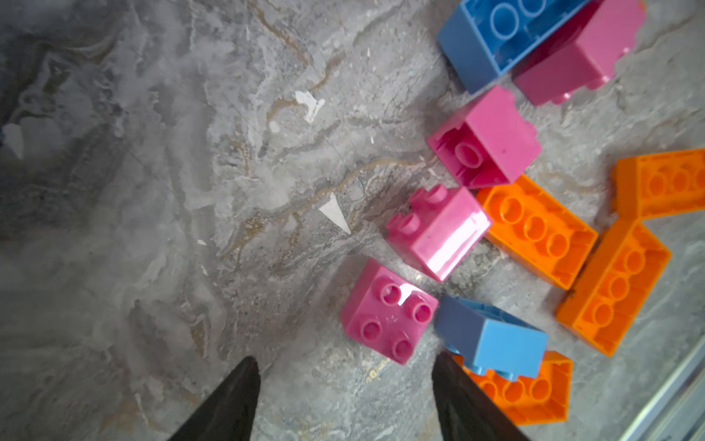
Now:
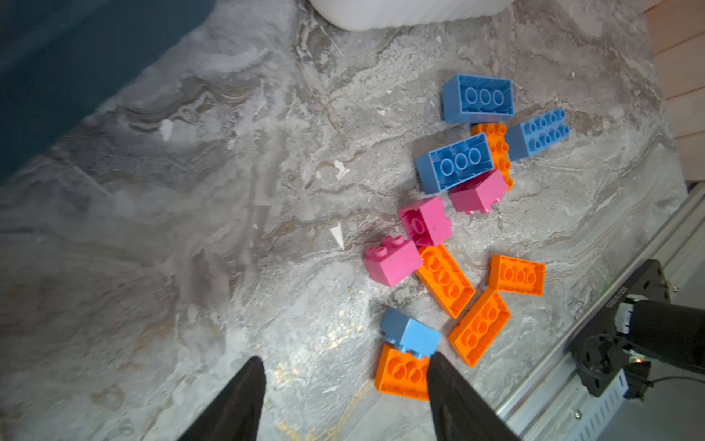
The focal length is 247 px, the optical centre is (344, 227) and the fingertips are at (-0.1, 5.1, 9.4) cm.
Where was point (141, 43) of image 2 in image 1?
out of view
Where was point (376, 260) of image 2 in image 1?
[406, 240]
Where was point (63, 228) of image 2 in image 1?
out of view
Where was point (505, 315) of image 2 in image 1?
[658, 257]
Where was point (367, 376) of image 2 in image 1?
[434, 402]
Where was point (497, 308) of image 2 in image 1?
[640, 249]
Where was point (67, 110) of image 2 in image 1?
out of view
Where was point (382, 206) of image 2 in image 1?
[397, 142]
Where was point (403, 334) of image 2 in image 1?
[477, 350]
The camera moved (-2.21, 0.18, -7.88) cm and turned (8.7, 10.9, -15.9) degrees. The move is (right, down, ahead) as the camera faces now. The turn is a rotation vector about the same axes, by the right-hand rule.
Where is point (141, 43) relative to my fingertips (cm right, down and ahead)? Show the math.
Same point in image 1: out of view, so can't triangulate
Depth: about 14.6 cm
Right of the camera: about -12.0 cm
Down from the camera: about -10.2 cm
Offset = (right, down, depth) - fingertips = (-12.0, -10.2, 14.6) - (-0.1, 5.1, 9.4) = (-11.9, -15.3, 5.2) cm
If I closed now, would that point be between the fingertips? no
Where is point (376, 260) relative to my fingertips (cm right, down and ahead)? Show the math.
Same point in image 1: (406, 240)
Lens distortion: small
With the camera's turn undone = (406, 240) rotated by (-8.7, -10.9, 15.9) degrees = (348, 287)
Parallax in x = 348 - 376 = -28 px
Pixels from centre = 348 - 344 = 4 px
Depth = (focal length * move right - pixels from centre * move ahead) / parallax = (247 * (-2.21) - 4 * (-7.88)) / (-28) = (-545.87 - (-31.52)) / (-28) = -514.35 / (-28) = 18.4 cm
Right of the camera: about 2.4 cm
Down from the camera: about 2.3 cm
Offset = (right, down, depth) - fingertips = (2.4, 2.3, 18.4) - (-0.1, 5.1, 9.4) = (2.5, -2.8, 9.0) cm
If I closed now, would that point be between the fingertips? no
